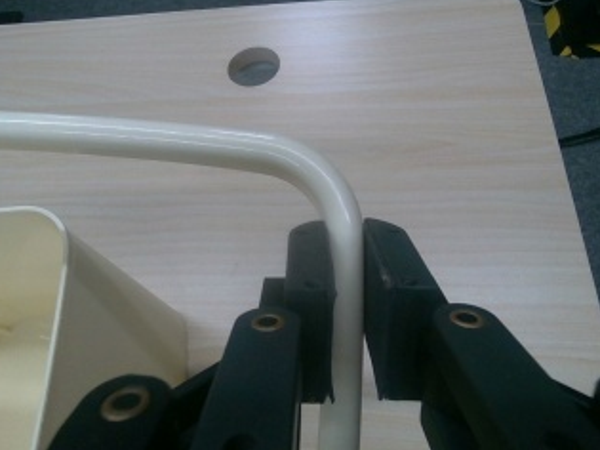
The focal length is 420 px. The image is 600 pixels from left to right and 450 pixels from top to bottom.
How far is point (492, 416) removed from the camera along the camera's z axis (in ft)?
0.164

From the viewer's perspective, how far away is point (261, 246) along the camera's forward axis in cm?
31.1

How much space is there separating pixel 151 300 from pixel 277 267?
0.092 meters

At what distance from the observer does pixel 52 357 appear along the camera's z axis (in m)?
0.146

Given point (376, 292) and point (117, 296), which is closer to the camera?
point (376, 292)

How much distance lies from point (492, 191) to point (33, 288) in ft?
1.041

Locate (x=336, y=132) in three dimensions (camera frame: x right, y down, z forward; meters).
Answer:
(0.030, -0.077, 0.346)

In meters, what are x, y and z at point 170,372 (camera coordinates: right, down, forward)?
(-0.078, 0.090, 0.252)

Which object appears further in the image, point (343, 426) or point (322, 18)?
point (322, 18)

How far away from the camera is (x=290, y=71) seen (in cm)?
38.0

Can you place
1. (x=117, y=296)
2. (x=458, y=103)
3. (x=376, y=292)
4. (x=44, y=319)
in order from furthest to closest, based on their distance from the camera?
(x=458, y=103) → (x=44, y=319) → (x=117, y=296) → (x=376, y=292)

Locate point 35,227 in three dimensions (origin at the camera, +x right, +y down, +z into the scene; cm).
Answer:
(-11.8, 0.1, 18.5)

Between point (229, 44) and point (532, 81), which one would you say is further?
point (229, 44)

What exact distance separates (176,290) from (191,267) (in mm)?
20

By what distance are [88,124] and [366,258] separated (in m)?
0.074

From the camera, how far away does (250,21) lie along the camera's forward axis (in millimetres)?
416

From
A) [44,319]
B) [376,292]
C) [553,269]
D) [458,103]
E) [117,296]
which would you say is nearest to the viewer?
[376,292]

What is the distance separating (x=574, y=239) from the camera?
0.284 meters

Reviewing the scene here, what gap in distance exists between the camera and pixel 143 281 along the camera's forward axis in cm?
31.1

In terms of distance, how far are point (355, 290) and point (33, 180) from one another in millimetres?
371

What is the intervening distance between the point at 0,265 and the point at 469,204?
29.8cm

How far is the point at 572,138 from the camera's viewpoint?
39.84 inches

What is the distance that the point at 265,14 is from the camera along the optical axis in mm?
417
